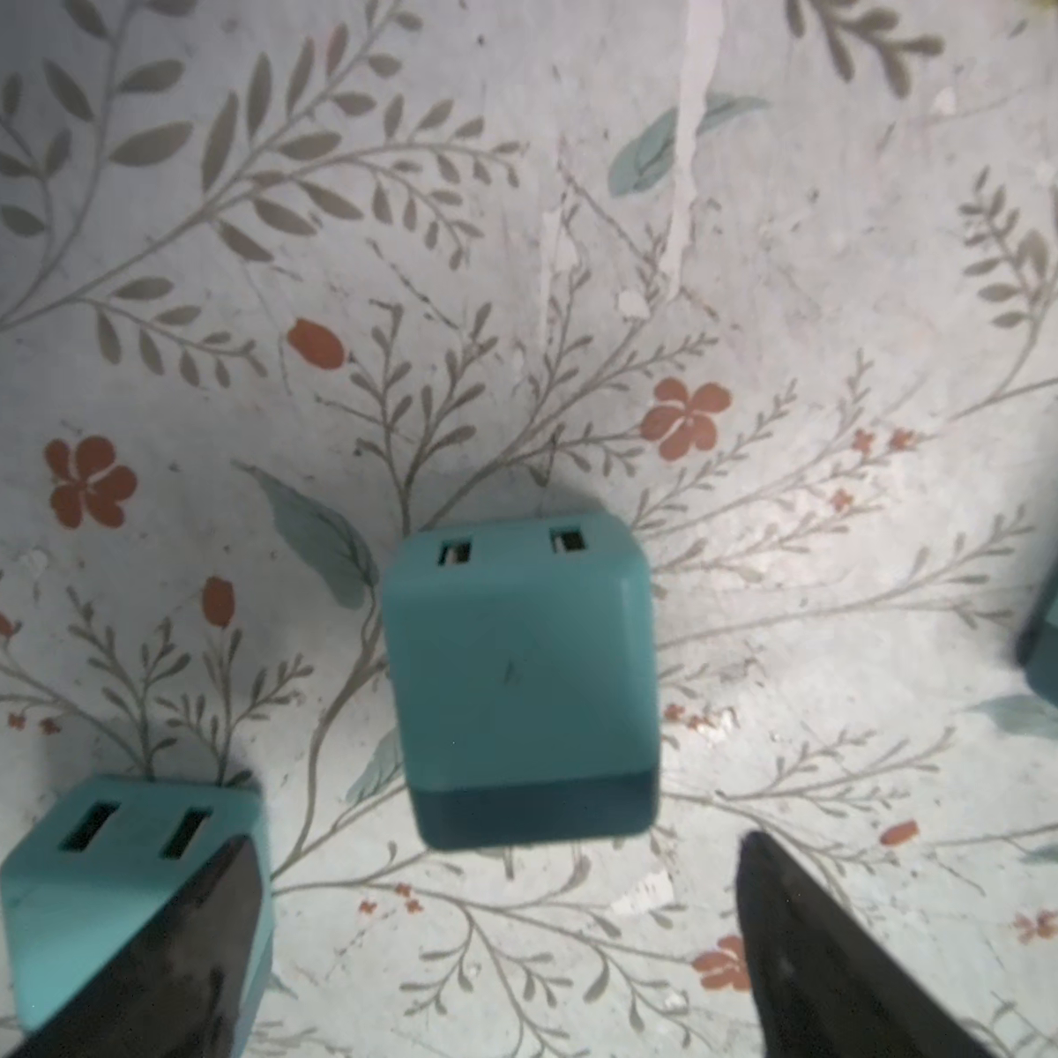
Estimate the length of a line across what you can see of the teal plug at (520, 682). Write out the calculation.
True size: about 4.0 cm
Opposite edges: (393, 696), (655, 668)
Apparent size = sqrt((655 - 393)^2 + (696 - 668)^2) = 263 px
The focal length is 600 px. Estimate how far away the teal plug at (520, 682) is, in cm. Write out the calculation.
Depth = focal length * true size / apparent size = 600 * 4.0 / 263 = 9.1 cm
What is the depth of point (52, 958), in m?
0.10
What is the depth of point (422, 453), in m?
0.10
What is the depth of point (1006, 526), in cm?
10.7
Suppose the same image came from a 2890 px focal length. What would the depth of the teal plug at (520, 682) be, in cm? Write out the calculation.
Depth = focal length * true size / apparent size = 2890 * 4.0 / 263 = 44.0 cm
